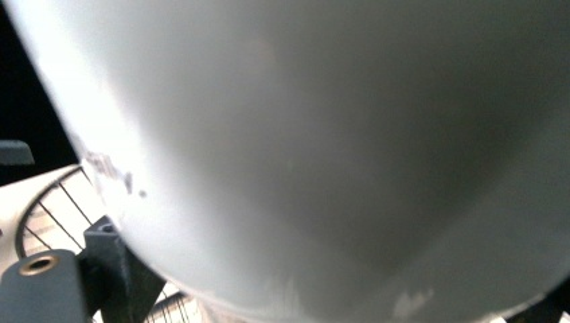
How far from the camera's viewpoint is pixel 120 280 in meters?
0.072

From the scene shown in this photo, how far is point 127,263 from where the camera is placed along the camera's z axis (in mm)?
72

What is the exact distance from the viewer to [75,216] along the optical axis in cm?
34.8

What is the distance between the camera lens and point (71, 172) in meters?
0.399

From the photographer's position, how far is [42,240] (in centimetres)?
32.3

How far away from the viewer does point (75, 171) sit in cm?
40.2

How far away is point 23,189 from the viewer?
37.9 cm

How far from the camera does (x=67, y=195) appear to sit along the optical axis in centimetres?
37.1

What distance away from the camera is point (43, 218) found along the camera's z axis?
0.345m
